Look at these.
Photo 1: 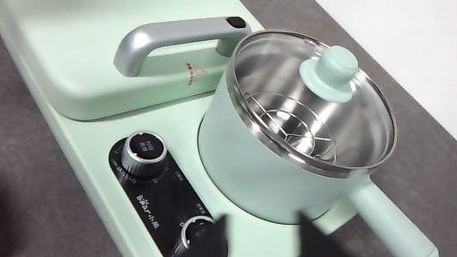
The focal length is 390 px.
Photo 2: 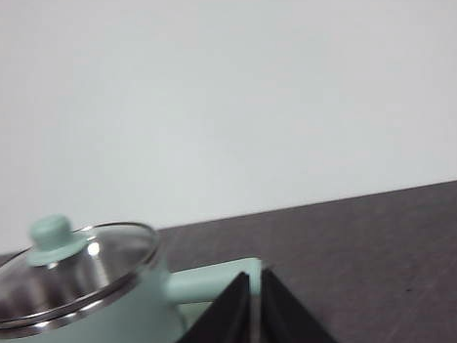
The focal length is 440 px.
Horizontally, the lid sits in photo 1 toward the right.
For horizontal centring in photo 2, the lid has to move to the right.
